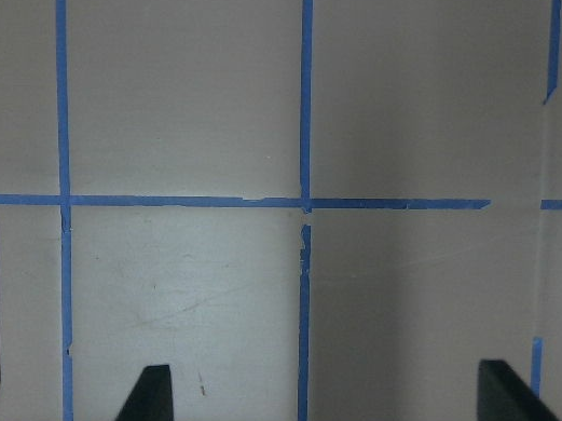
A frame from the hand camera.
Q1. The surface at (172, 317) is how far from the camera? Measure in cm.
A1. That's 51.8 centimeters.

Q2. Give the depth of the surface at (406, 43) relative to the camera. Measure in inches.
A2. It's about 18.9 inches away.

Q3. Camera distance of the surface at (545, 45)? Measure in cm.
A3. It's 48.0 centimeters away.

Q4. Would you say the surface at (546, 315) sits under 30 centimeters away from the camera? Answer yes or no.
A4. No.

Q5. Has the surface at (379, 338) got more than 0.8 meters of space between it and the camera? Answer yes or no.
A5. No.

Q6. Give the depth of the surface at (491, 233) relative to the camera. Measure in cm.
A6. That's 50.6 centimeters.

